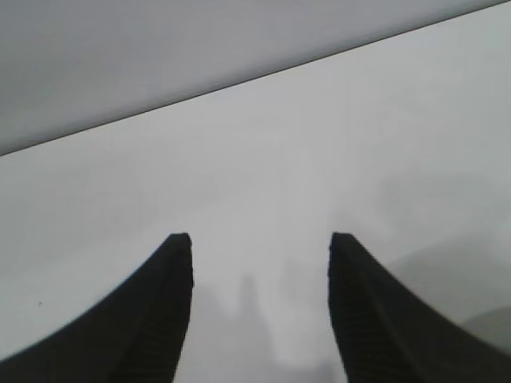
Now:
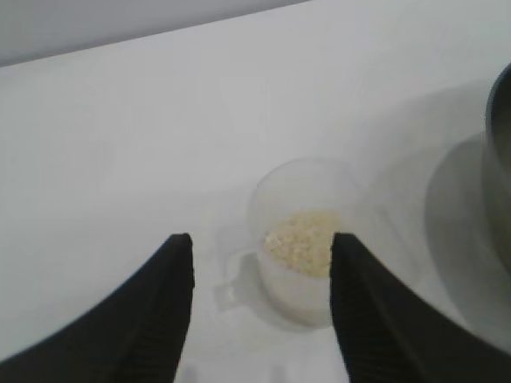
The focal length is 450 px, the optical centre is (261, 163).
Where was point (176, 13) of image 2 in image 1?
[87, 106]
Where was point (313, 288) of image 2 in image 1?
out of view
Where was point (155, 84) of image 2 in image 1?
[62, 251]
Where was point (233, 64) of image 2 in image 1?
[165, 211]
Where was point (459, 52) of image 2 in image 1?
[443, 190]
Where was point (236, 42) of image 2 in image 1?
[169, 167]
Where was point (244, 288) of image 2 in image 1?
out of view
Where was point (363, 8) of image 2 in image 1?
[331, 100]
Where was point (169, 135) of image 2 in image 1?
hidden
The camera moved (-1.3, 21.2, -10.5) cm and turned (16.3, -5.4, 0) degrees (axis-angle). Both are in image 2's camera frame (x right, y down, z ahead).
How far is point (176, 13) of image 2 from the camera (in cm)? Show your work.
In image 1: (87, 106)
Lens distortion: small
Without the rotation = (87, 106) rotated by (-16.3, 5.4, 0) degrees = (134, 235)
Parallax in y = 235 − 13 = 222 px
Pixels from centre = 235 − 163 = 72 px
Depth = (focal length × move down − pixels from centre × move ahead) ÷ parallax = (450 × 21.2 − 72 × (-10.5)) ÷ 222 = (9540 − (-756)) ÷ 222 = 10296 ÷ 222 = 46.4 cm
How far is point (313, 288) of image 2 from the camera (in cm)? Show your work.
In image 1: out of view, so can't triangulate
Estimated depth ≈ 20.3 cm
